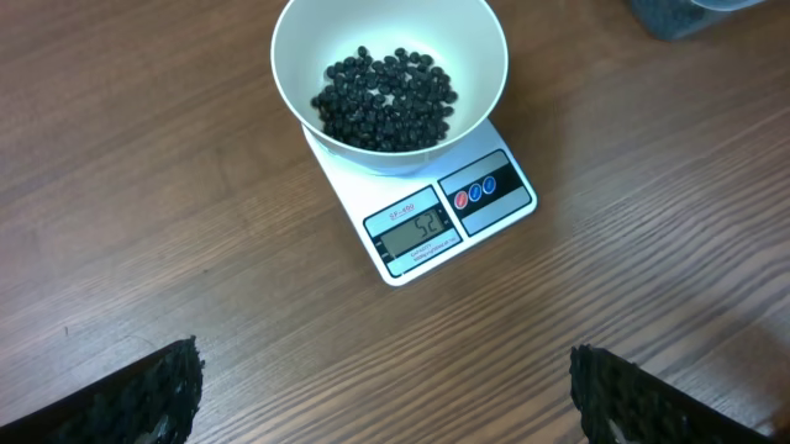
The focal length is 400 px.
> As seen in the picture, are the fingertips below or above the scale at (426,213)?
Below.
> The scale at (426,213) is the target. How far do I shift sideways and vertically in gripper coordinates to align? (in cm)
2.5cm to the right; 6.8cm down.
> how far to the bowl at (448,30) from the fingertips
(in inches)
12.3in.
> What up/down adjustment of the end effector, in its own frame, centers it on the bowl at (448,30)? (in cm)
7.0cm up.
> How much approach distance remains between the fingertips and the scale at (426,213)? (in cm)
23.4cm.
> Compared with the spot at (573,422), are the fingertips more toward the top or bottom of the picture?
Top.
